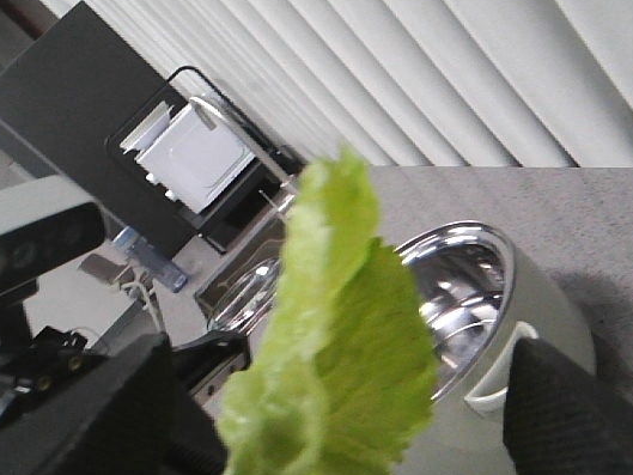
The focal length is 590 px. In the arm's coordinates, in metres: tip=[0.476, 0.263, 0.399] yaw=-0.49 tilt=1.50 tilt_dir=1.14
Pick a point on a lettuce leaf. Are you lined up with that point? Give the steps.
Lettuce leaf: at (329, 405)
Where the gripper would land if it went straight down: (344, 380)
Gap right in the picture ≈ 0.002 m
Gap up in the picture ≈ -0.014 m
Picture right, in the arm's axes = (cos(yaw), sin(yaw)) = (cos(-0.49), sin(-0.49)) = (0.882, -0.471)
Picture up, in the arm's axes = (-sin(yaw), cos(yaw)) = (0.471, 0.882)
Move = gap right × picture right + gap up × picture up = 0.002 × (0.882, -0.471) + (-0.014) × (0.471, 0.882) = (-0.005, -0.013) m
Goal = tip + move = (0.476, 0.263) + (-0.005, -0.013) = (0.471, 0.250) m
Distance to move = √((-0.005)² + (-0.013)²) = 0.014 m
Lined up (within 0.02 m)? 0.014 < 0.02, so yes
